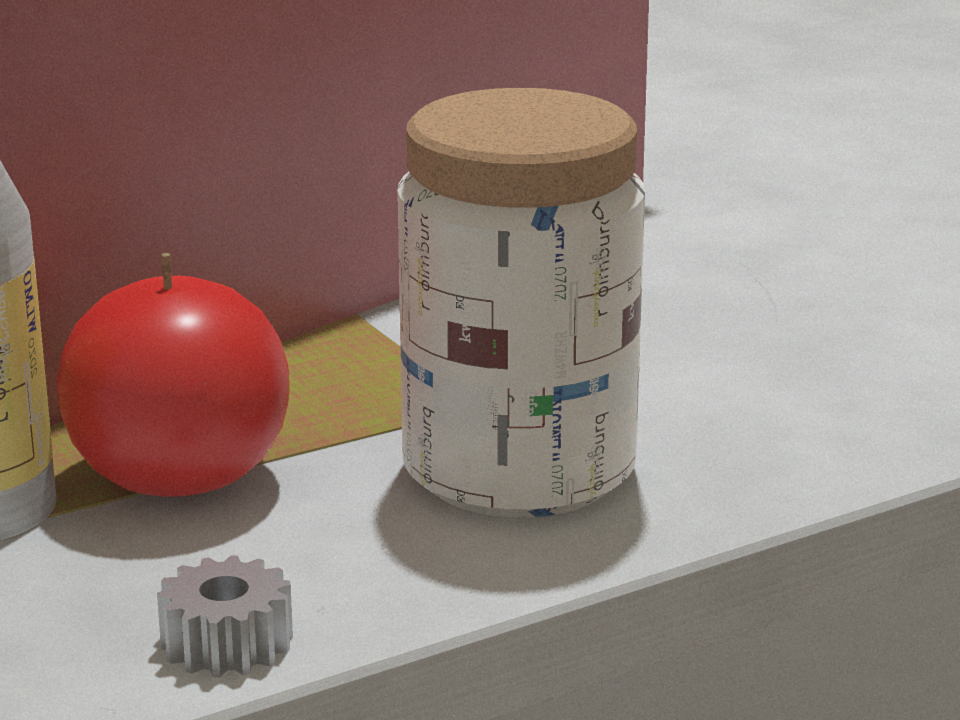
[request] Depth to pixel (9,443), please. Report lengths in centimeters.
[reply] 58.6
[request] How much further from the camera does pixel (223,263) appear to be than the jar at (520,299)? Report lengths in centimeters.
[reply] 11.8
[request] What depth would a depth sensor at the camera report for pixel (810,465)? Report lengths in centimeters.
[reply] 63.8
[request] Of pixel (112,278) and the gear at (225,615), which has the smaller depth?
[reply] gear at (225,615)
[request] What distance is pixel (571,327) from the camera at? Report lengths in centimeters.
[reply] 58.0
